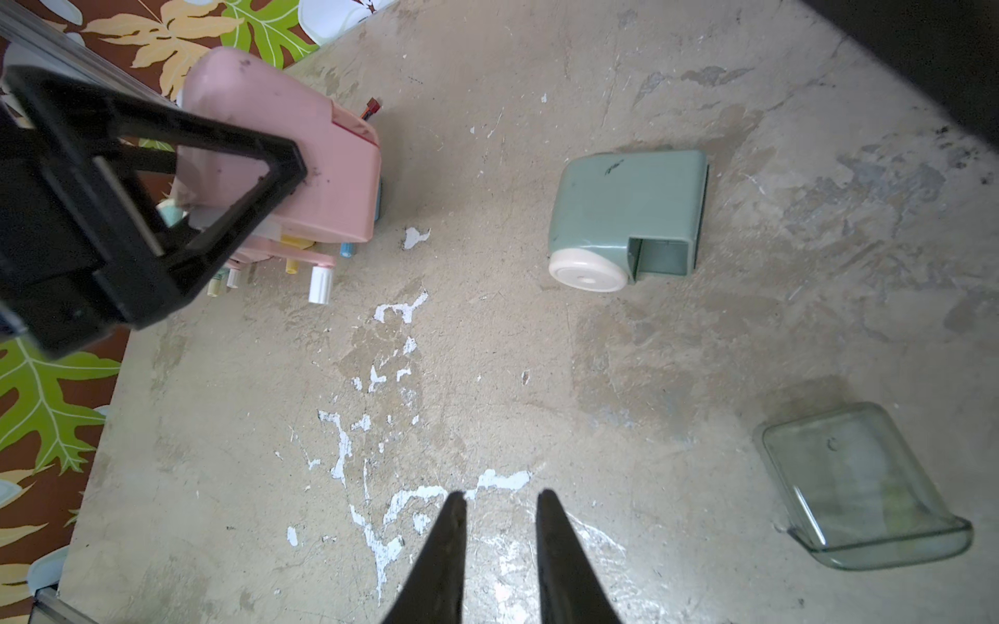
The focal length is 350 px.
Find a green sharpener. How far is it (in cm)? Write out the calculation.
Pixel: (629, 200)
Edge pixels: (551, 221), (700, 221)
Span in pixels = 700 - 551 = 149 px
Physical span ≈ 7.9 cm
Depth = focal length * physical span / span in pixels = 350 * 7.9 / 149 = 18.6 cm
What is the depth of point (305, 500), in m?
0.316
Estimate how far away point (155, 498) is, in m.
0.420
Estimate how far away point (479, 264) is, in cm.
29.3
